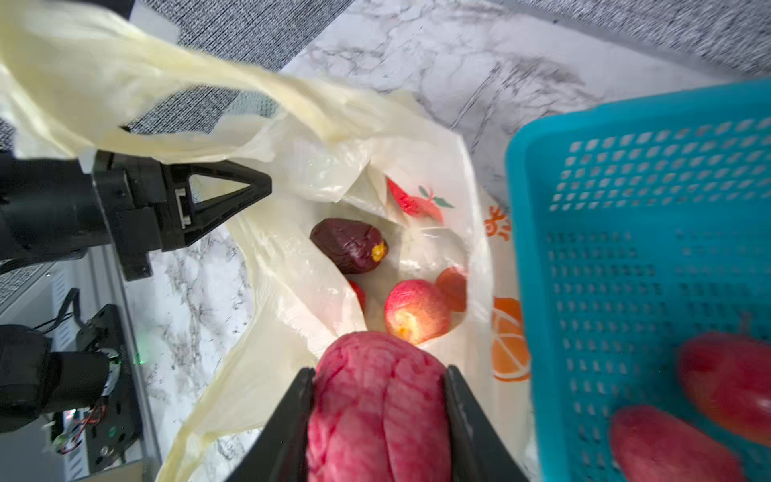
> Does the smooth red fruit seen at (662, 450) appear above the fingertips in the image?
no
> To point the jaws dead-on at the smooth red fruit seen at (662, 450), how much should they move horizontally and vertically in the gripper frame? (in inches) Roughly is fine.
7 inches to the right; 4 inches down
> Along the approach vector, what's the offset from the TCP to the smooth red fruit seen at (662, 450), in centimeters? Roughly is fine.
3 centimeters
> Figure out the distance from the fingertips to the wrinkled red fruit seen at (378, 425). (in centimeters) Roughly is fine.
2 centimeters
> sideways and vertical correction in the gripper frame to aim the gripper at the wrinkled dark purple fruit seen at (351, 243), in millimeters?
28 millimeters to the left; 39 millimeters down
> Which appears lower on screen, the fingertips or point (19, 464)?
point (19, 464)
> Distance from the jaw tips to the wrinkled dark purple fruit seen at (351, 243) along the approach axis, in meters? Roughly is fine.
0.18 meters
